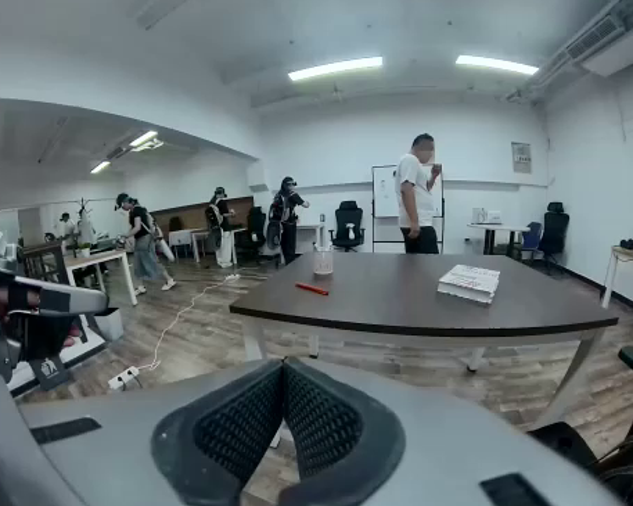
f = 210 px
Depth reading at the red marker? 2.2 ft
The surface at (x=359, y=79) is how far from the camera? 9.8 ft
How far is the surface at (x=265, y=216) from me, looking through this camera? 13.7 ft
